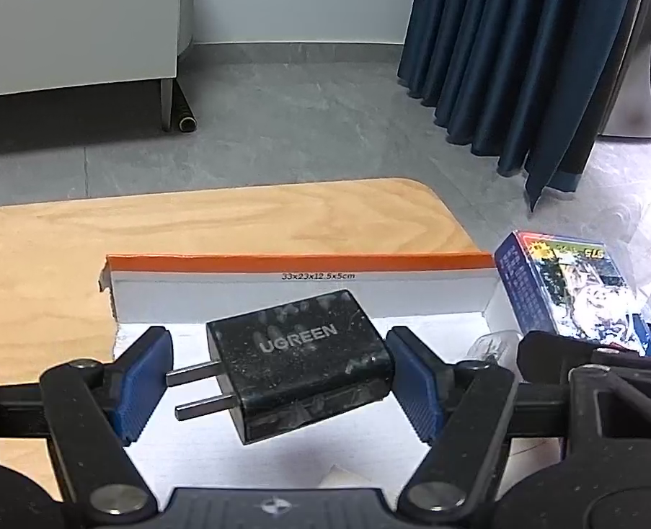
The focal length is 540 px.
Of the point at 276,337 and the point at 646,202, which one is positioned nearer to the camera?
the point at 276,337

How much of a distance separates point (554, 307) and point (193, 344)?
7.16 inches

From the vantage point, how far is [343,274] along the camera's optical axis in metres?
0.289

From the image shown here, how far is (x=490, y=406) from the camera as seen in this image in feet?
0.295

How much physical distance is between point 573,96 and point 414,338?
1.042 m

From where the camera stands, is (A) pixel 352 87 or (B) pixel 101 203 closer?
(B) pixel 101 203

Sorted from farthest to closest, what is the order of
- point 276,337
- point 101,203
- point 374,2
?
point 374,2 → point 101,203 → point 276,337

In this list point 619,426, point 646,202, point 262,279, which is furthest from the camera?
point 646,202

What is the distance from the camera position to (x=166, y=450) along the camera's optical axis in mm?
235

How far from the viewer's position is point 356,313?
15.5 cm

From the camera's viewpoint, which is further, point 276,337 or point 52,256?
point 52,256

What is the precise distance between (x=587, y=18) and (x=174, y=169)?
0.909 meters

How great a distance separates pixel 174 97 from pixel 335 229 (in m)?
1.006

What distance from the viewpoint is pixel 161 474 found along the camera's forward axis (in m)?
0.225

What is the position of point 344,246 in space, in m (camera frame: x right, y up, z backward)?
(0.013, 0.012, -0.372)

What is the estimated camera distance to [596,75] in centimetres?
91.6

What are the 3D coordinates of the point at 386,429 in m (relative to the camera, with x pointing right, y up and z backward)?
(0.031, -0.083, -0.263)

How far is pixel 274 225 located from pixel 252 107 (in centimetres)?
102.7

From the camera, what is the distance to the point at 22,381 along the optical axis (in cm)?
24.6

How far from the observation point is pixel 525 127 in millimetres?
1162

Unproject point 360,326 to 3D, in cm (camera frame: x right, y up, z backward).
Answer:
(1.0, -1.7, -15.1)

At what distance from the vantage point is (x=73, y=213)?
13.71 inches

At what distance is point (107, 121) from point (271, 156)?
40.5 centimetres
